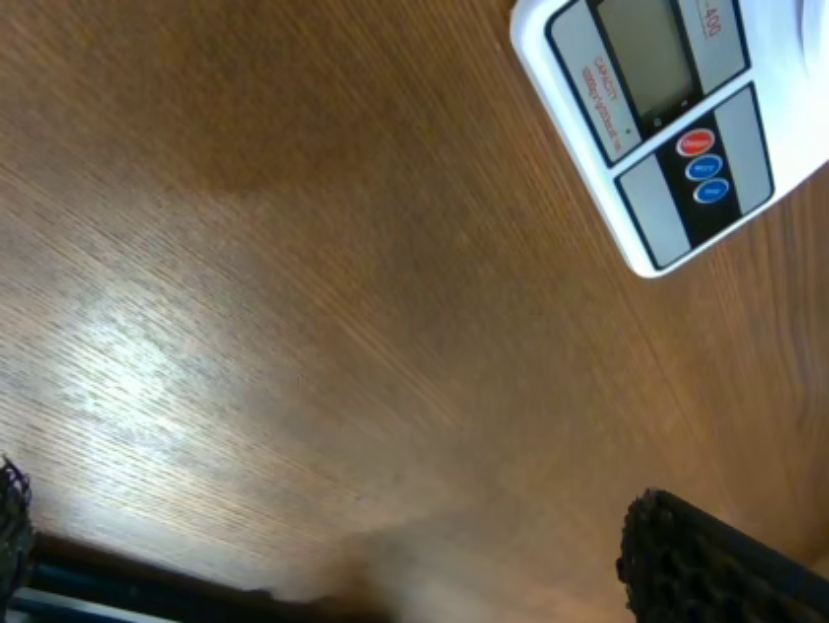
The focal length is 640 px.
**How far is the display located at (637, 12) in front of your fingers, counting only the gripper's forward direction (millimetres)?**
139 millimetres in the pointing direction.

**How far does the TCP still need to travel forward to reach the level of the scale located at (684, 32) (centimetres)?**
14.6 centimetres ahead.

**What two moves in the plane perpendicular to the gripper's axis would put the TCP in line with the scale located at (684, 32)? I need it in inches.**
You'd move 4.3 inches to the right and 2.3 inches up.

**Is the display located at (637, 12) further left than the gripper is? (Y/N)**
N

